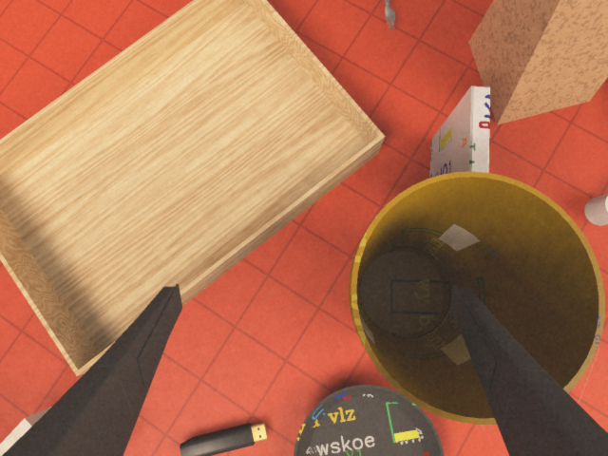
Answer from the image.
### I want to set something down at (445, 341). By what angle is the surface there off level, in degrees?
81

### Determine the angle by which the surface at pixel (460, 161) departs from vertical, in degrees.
0

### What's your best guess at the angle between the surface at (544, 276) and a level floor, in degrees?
87

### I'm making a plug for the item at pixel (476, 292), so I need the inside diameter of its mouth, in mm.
65

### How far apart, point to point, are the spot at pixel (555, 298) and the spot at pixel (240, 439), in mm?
155

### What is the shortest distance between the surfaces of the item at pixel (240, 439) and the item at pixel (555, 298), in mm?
72

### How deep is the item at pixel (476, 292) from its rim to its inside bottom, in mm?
103

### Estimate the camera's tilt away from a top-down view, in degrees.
9

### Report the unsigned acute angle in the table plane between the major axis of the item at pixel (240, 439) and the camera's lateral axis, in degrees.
14

